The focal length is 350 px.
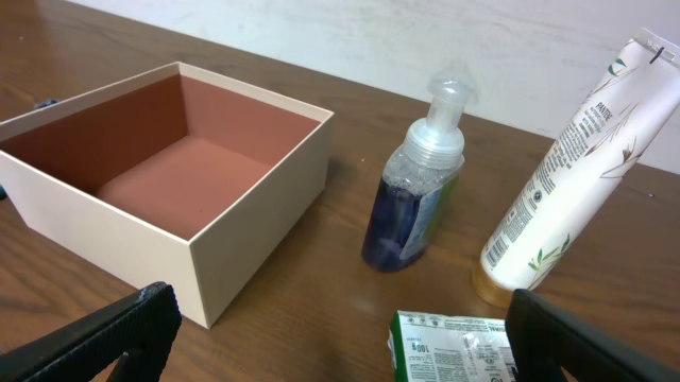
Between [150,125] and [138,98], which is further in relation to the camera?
[150,125]

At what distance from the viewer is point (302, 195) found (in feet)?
1.06

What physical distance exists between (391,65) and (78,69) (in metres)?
0.49

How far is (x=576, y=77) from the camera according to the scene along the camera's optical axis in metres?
0.50

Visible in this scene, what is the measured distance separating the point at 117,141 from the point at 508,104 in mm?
542

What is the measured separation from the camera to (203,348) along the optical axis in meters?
0.23

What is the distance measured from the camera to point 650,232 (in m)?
0.40

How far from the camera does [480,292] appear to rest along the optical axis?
11.49 inches

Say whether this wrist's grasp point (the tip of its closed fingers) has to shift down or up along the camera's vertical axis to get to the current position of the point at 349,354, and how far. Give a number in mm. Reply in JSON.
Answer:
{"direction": "down", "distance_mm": 82}

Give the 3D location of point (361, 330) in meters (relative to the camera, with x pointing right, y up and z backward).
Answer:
(0.019, -0.105, -0.257)

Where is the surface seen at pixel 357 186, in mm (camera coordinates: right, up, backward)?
(23, 4, -391)

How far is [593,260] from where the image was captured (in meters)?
0.35

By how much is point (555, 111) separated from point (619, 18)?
13.7cm

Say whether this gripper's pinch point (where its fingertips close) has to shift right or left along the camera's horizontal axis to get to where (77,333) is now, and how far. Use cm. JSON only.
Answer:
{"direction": "left", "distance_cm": 5.0}

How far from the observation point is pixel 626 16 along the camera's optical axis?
44.0 centimetres

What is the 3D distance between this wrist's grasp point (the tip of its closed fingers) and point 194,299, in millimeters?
155

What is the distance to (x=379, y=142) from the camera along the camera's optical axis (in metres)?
0.47

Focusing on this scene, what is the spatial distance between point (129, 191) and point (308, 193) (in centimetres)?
17.5

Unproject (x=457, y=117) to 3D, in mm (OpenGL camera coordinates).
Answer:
(81, 49, -231)

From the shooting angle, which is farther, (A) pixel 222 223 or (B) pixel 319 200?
(B) pixel 319 200

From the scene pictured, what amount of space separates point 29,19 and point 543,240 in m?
0.91

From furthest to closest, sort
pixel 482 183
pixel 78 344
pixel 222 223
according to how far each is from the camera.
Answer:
pixel 482 183, pixel 222 223, pixel 78 344

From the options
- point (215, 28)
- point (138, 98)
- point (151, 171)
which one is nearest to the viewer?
point (138, 98)

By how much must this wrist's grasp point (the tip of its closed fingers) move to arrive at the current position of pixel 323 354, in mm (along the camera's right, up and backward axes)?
(-9, -80, -144)

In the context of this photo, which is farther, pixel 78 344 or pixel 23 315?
pixel 23 315

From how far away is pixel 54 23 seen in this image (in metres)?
0.65

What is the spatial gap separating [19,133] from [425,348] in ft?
1.09
